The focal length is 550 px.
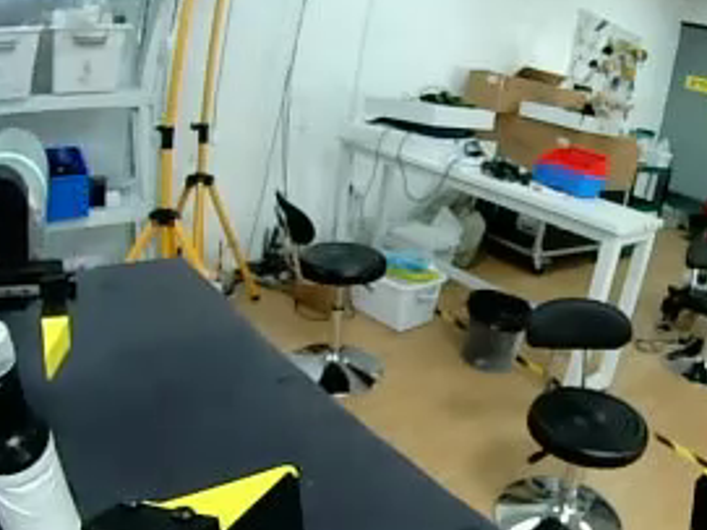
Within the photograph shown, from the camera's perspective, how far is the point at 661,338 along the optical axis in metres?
2.614

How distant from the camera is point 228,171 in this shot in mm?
2646

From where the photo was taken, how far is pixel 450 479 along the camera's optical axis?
5.119ft

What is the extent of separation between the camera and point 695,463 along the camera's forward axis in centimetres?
160.2

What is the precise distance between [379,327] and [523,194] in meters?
0.939

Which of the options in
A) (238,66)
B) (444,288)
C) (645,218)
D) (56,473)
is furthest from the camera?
(444,288)

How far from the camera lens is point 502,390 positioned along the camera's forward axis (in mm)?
2059

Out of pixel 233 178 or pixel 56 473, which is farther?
pixel 233 178

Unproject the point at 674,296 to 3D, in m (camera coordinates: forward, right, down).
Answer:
(2.501, 1.649, 0.155)

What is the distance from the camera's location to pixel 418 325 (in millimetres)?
2554

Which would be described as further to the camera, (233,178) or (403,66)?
(403,66)

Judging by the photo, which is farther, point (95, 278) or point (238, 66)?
point (238, 66)

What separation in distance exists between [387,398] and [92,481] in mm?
1612

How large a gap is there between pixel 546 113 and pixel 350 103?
1.131m

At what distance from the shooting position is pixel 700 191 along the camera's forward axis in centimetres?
474.2

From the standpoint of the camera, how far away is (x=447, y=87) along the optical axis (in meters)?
3.250

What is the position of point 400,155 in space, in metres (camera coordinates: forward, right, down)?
(2.375, 0.194, -0.478)

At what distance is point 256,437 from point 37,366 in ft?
1.009

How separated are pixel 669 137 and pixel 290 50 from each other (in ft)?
14.047

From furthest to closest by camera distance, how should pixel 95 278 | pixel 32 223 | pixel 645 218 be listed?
pixel 645 218 > pixel 95 278 > pixel 32 223

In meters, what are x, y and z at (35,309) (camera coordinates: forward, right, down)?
(0.722, -0.484, 0.057)

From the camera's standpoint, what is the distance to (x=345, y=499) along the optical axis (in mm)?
452

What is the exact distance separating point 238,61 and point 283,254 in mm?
1041
